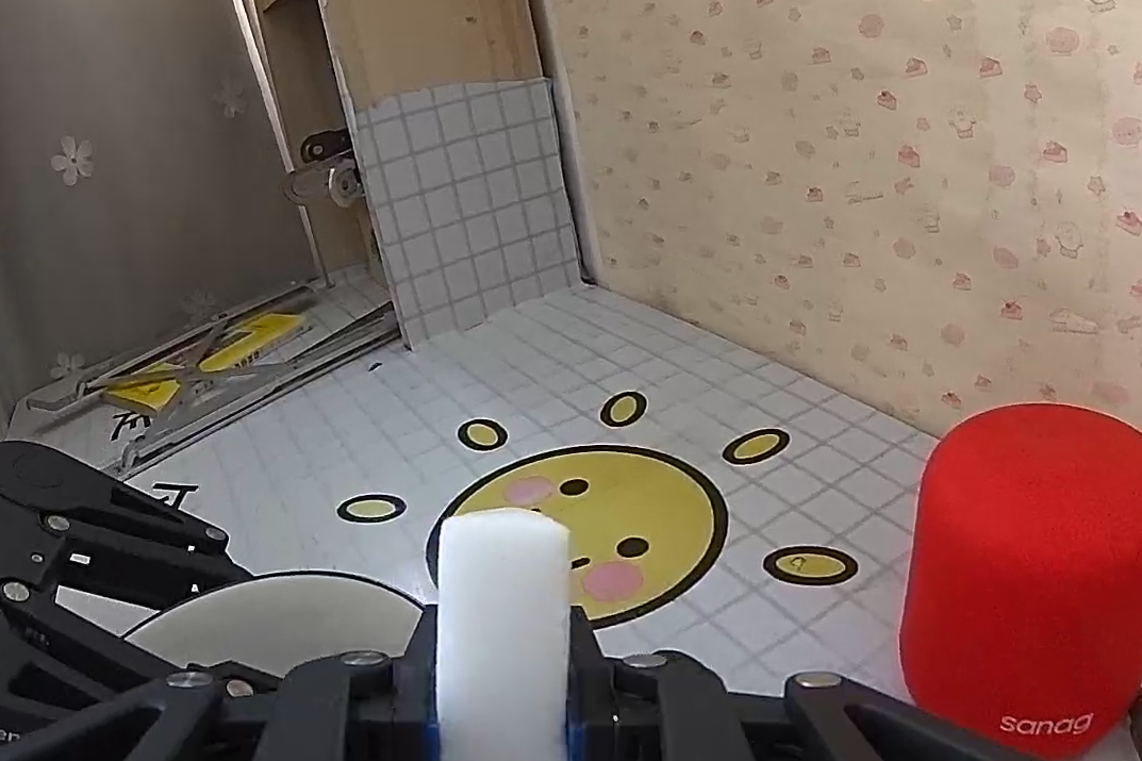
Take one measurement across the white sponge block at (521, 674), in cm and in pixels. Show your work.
Actual size ≈ 1.6 cm
Edges: (437, 673), (567, 675)
Apparent size = √((567 − 437)² + (675 − 673)²) = 130 px
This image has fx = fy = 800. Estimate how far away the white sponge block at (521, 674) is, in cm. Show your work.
Depth = focal length × actual size / apparent size = 800 × 1.6 / 130 = 9.8 cm
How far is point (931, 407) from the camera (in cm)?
32.0
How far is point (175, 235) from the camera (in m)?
0.606
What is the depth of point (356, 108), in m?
0.442
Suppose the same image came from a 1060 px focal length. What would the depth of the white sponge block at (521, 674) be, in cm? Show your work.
Depth = focal length × actual size / apparent size = 1060 × 1.6 / 130 = 13.0 cm
